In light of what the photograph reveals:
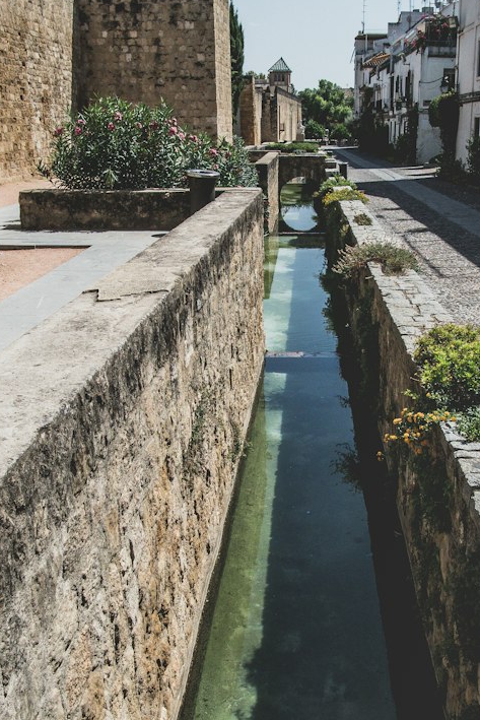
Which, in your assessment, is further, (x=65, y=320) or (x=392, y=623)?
(x=392, y=623)

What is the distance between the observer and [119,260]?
6.99m

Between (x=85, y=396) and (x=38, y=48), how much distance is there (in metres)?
13.4

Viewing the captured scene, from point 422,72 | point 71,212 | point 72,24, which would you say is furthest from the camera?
point 422,72

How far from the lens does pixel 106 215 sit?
30.8 ft

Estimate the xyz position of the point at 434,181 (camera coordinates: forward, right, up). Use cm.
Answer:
(2802, 667, 608)

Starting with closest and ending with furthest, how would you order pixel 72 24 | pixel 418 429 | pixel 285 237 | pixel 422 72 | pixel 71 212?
pixel 418 429, pixel 71 212, pixel 72 24, pixel 285 237, pixel 422 72

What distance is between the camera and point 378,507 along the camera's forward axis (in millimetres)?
7435

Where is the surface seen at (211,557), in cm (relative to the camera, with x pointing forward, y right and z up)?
(600, -20, -142)

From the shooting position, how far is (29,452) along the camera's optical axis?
232cm

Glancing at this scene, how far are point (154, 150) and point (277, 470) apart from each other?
15.4 feet

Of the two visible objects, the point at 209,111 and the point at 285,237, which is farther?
the point at 285,237

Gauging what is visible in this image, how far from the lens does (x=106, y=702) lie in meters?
3.16

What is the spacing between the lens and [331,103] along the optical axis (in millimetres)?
65031

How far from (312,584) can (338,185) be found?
15.3 metres

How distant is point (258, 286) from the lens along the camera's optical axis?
9.55m

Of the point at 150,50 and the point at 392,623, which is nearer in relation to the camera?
the point at 392,623

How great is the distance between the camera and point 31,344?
3.18 meters

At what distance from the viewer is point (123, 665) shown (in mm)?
3422

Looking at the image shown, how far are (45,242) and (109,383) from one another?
17.5ft

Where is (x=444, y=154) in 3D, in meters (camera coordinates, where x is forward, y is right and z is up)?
(29.95, 7.50, 7.47)

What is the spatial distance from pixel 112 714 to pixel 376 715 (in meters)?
2.29

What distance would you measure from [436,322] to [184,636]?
134 inches
